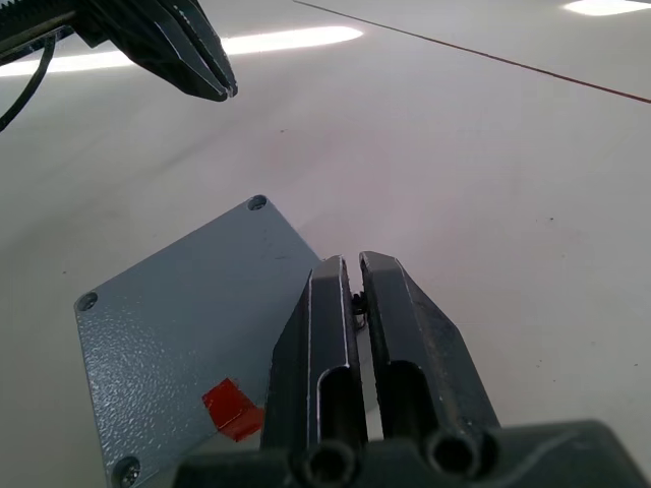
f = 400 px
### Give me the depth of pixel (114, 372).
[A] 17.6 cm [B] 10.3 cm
B

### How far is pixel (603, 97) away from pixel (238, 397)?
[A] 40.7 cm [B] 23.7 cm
B

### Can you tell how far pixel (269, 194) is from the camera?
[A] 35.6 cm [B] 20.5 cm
B

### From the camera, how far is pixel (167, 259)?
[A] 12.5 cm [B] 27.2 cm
A

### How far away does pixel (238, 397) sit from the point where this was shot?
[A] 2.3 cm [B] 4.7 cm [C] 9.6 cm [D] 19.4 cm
C

